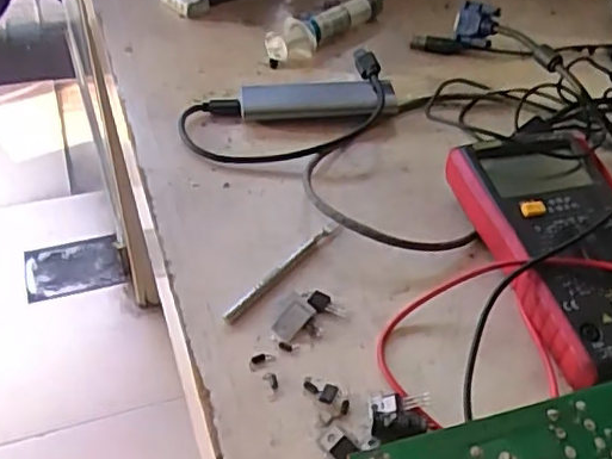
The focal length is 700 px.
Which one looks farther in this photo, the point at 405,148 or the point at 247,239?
the point at 405,148

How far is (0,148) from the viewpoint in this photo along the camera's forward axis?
1518mm

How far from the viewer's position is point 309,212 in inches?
15.77

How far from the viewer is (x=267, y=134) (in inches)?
17.70

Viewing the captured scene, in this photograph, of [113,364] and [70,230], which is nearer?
[113,364]

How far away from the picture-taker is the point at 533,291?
0.34m

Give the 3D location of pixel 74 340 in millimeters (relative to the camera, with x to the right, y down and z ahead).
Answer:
(-396, 191, 1231)

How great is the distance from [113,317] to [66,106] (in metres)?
0.60

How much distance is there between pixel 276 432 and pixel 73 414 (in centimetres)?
93.0

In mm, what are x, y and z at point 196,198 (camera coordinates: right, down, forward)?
(-63, -18, 411)

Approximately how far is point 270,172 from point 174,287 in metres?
0.10

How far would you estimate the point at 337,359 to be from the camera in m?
0.33

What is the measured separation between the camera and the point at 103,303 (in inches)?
49.66

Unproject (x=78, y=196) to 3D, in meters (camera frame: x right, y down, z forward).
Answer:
(-0.439, -0.064, 1.395)

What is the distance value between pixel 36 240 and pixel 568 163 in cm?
113.4

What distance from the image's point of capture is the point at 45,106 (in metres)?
1.56

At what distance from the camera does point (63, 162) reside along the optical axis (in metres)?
1.49

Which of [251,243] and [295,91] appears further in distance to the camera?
[295,91]

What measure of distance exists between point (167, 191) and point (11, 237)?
1030mm

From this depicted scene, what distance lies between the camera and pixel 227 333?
0.34m

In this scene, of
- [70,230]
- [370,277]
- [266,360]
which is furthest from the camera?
[70,230]

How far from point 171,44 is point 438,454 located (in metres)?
0.43

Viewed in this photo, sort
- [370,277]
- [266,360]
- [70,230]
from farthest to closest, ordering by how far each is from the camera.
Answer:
[70,230] → [370,277] → [266,360]
